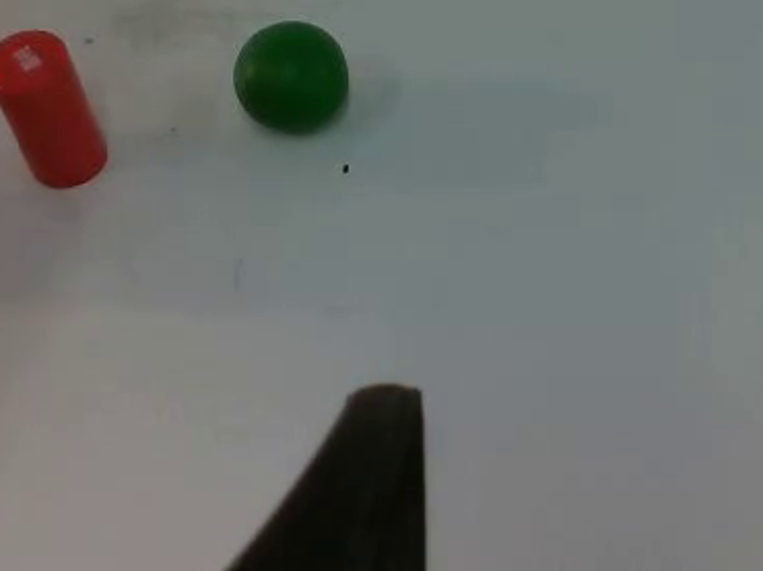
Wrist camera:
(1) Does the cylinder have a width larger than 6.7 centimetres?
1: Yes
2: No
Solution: 2: No
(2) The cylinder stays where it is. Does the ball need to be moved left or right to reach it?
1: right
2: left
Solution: 2: left
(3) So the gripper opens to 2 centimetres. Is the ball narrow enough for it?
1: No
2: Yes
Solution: 1: No
